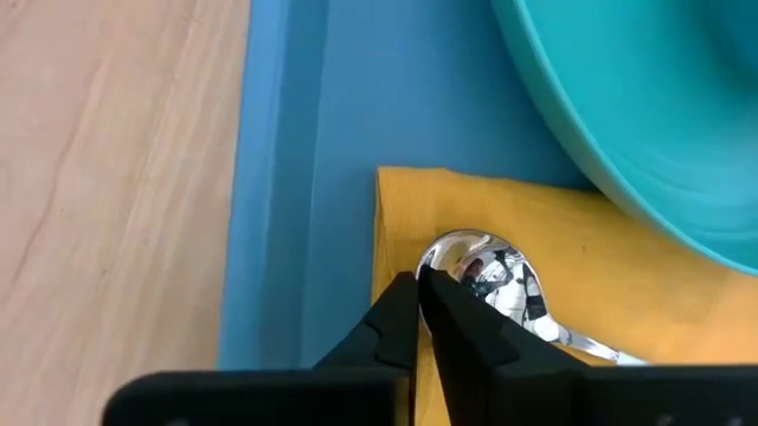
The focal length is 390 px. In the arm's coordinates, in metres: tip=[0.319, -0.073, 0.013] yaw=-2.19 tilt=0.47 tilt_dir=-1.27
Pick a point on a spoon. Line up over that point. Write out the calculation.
Spoon: pixel (498, 278)
Going straight down, the gripper lands at: (404, 278)
Offset right in the picture ~ 0.024 m
Offset up in the picture ~ 0.001 m
Picture right, in the arm's axes = (cos(yaw), sin(yaw)) = (cos(-2.19), sin(-2.19)) = (-0.580, -0.814)
Picture up, in the arm's axes = (-sin(yaw), cos(yaw)) = (0.814, -0.580)
Move = offset right * picture right + offset up * picture up = 0.024 * (-0.580, -0.814) + 0.001 * (0.814, -0.580) = (-0.013, -0.020) m
New position = tip + move = (0.319, -0.073) + (-0.013, -0.020) = (0.306, -0.093) m
Length of the move = sqrt((-0.013)**2 + (-0.020)**2) = 0.024 m
Lined up to begin with (within 0.02 m)? 0.024 >= 0.02, so no
